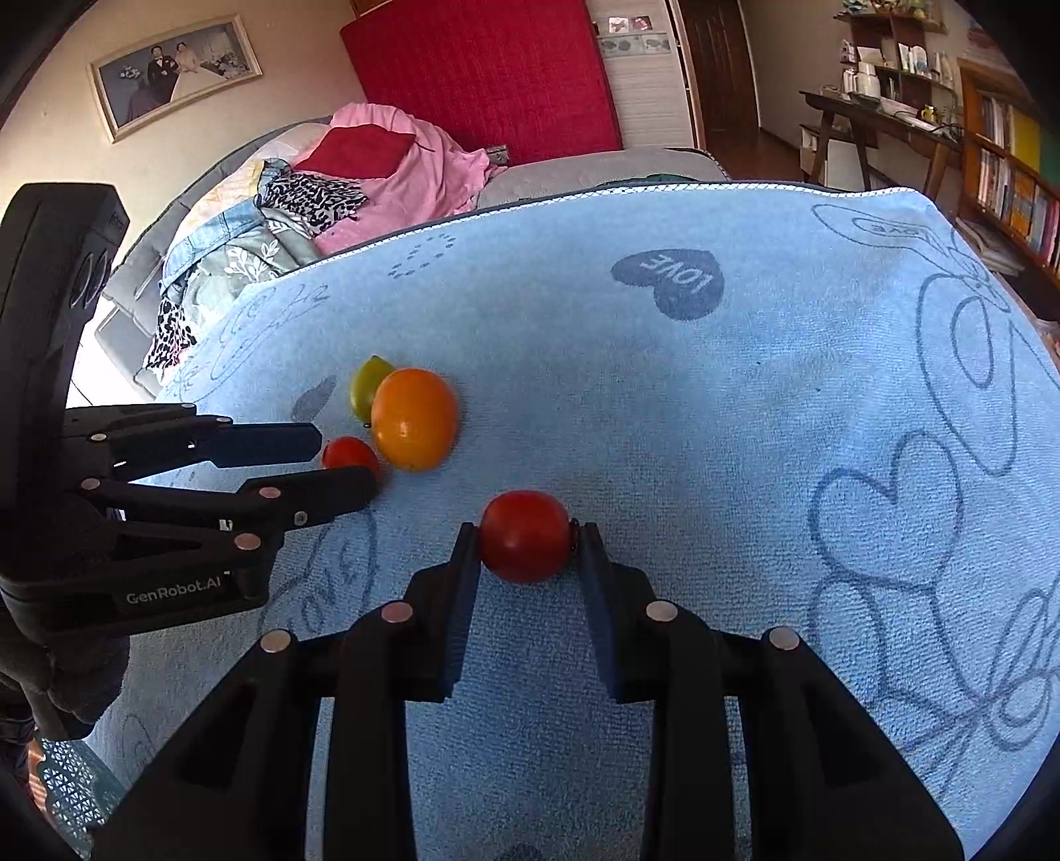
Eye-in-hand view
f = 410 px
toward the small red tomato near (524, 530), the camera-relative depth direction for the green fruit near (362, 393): closer
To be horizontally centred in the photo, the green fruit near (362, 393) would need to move right.
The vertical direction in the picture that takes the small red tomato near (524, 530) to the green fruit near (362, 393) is up.
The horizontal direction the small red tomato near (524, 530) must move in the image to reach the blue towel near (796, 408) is right.
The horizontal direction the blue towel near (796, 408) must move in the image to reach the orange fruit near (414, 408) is left.
